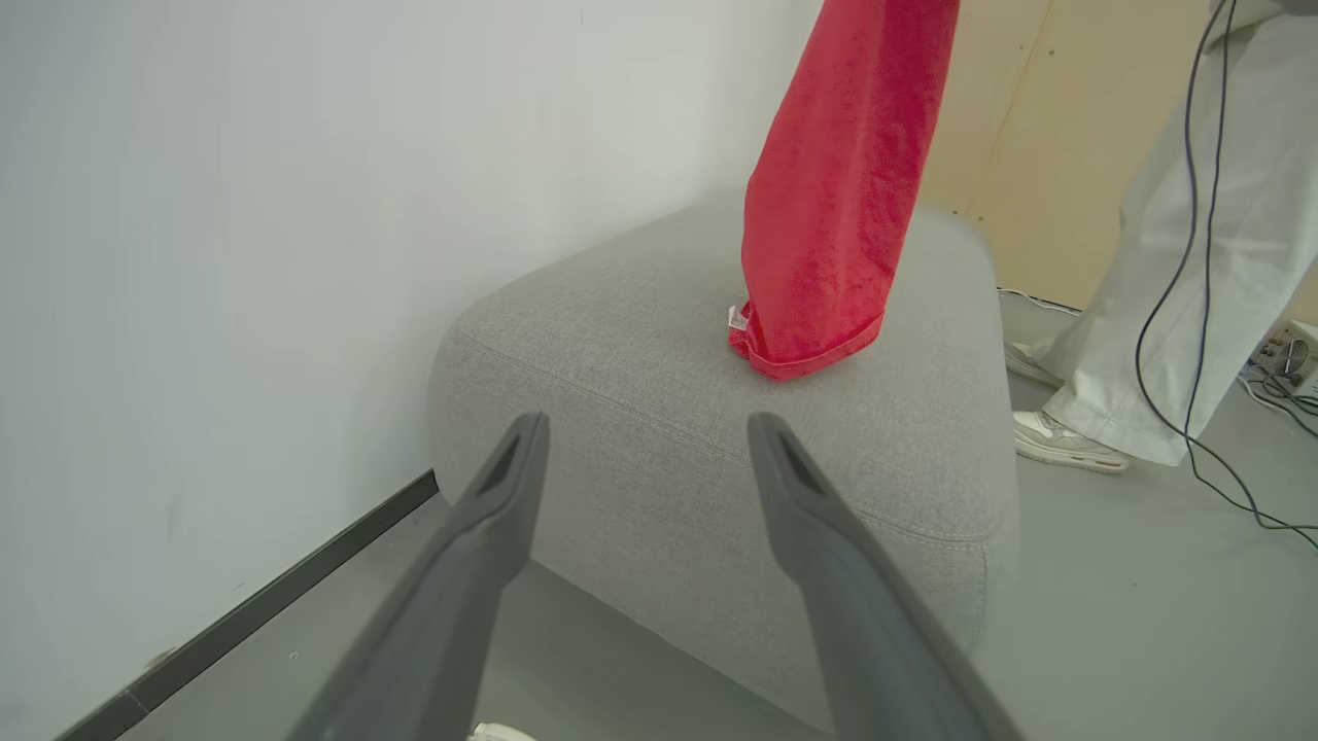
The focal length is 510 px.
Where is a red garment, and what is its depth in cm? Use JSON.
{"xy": [835, 206], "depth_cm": 33.5}
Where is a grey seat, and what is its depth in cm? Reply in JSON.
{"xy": [637, 339], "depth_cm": 44.4}
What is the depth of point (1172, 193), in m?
0.705
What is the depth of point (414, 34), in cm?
44.3
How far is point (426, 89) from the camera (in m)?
0.473
